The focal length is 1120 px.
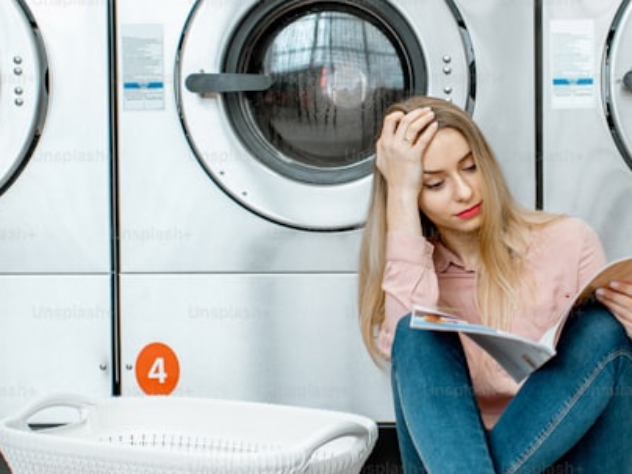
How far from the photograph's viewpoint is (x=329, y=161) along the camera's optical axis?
2.25 metres

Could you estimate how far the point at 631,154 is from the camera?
211 centimetres

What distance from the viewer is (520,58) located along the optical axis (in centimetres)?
215

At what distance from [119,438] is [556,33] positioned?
3.71 ft

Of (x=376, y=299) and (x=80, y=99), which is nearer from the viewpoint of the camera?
(x=376, y=299)

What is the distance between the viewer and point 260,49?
2.26 m

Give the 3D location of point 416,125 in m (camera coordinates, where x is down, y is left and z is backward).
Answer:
(-0.18, -0.16, -1.76)

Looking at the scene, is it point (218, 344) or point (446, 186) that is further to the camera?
point (218, 344)

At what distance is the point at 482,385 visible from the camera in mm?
1862

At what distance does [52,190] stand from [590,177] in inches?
41.5

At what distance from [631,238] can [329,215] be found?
592 mm

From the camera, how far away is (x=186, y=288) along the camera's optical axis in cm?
227

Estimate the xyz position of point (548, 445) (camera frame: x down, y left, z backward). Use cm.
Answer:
(31, -34, -165)

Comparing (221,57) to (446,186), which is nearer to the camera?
(446,186)

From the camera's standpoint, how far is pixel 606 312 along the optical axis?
5.52 ft

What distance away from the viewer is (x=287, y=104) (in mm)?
2241

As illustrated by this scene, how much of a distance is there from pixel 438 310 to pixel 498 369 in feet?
0.46

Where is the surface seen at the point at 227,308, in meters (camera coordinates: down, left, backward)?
(0.14, 0.17, -2.27)

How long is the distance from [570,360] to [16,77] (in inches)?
48.5

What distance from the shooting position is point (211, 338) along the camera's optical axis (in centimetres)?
228

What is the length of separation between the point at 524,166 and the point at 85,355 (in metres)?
0.94
